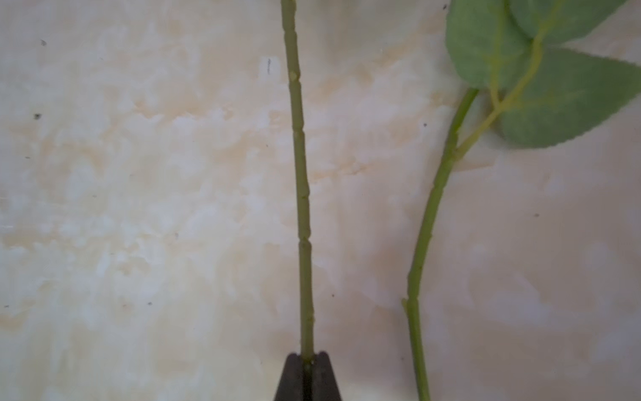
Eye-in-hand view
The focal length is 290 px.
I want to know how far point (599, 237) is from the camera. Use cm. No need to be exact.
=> 11cm.
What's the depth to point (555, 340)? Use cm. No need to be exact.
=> 11cm.
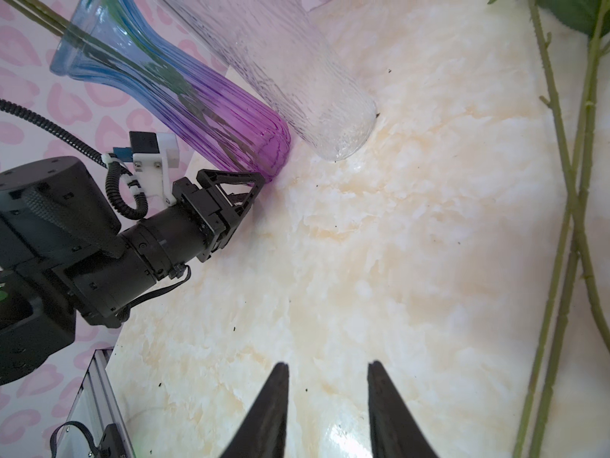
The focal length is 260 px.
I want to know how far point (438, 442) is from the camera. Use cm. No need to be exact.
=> 16cm.
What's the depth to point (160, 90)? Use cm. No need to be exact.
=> 27cm.
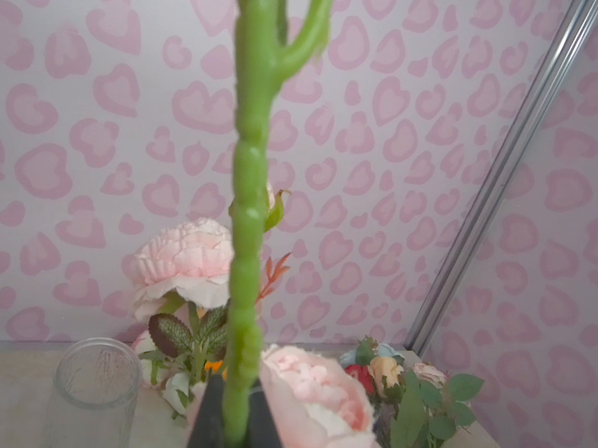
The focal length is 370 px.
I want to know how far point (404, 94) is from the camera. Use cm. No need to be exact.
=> 64cm.
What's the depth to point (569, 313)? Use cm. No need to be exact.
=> 72cm.
